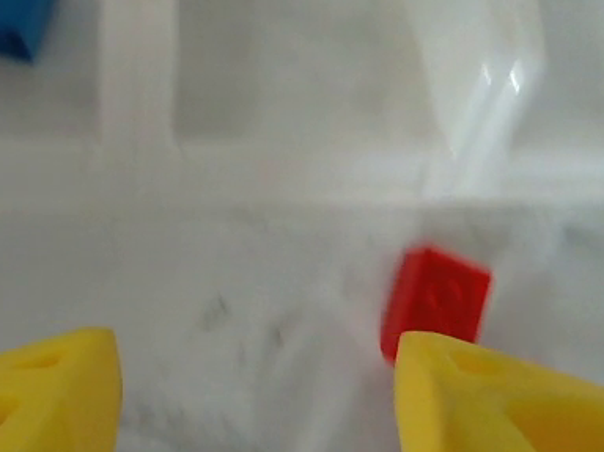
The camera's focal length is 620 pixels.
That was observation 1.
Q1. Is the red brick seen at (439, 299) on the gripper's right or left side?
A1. right

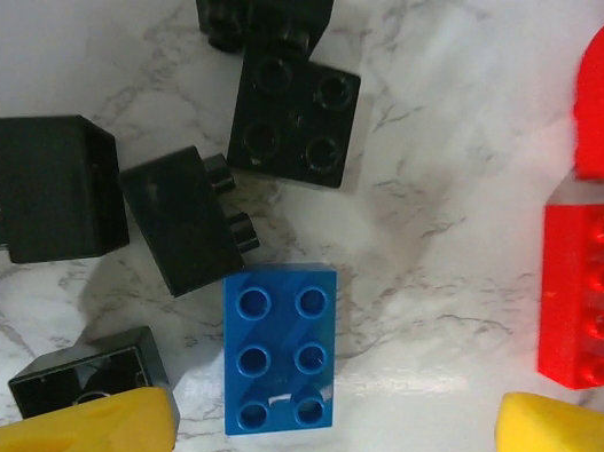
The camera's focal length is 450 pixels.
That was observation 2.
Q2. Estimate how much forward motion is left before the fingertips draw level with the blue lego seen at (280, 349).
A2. 0.030 m

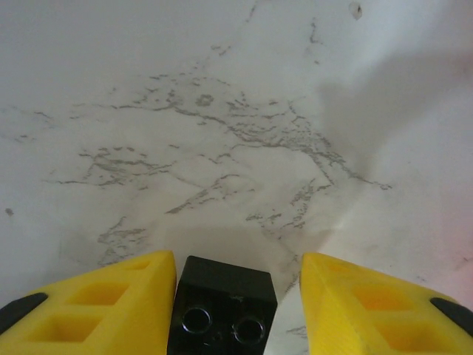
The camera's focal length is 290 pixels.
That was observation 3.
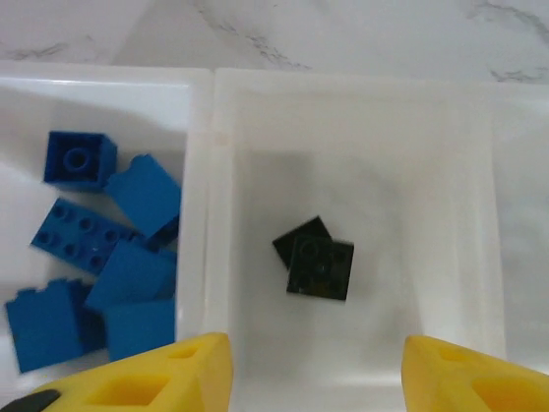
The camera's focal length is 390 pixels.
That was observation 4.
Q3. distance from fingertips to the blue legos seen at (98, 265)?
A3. 0.168 m

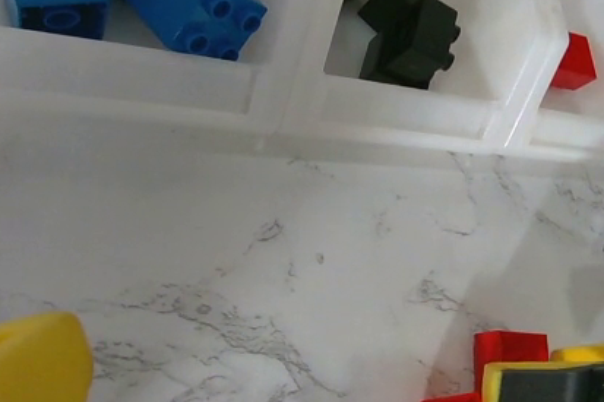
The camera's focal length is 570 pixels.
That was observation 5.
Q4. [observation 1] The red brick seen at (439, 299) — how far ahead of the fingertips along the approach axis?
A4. 0.116 m

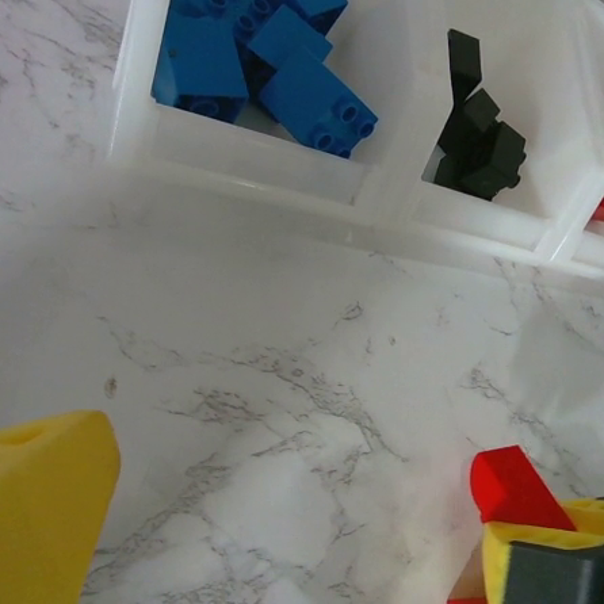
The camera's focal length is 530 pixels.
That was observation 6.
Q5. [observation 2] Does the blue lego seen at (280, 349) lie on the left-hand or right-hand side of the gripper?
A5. left

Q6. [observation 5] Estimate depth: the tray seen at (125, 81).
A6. 0.207 m

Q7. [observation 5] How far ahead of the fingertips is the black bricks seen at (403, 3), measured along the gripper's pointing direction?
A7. 0.230 m

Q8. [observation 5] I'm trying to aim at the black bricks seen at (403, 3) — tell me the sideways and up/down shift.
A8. 0.011 m right / 0.001 m up

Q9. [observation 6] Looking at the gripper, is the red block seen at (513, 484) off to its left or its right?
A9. right

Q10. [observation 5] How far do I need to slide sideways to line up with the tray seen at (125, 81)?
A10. 0.093 m left

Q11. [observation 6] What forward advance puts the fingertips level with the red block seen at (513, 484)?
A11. 0.101 m

